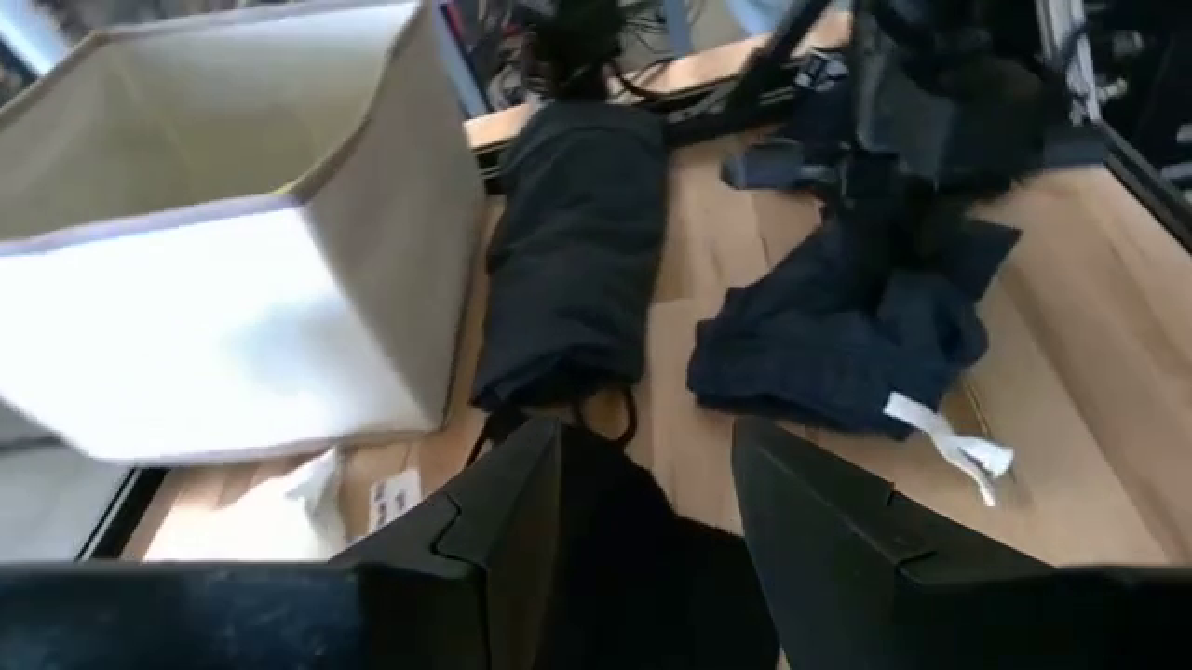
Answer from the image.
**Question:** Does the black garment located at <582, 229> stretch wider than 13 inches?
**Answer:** No

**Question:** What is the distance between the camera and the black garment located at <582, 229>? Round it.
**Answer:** 46 centimetres

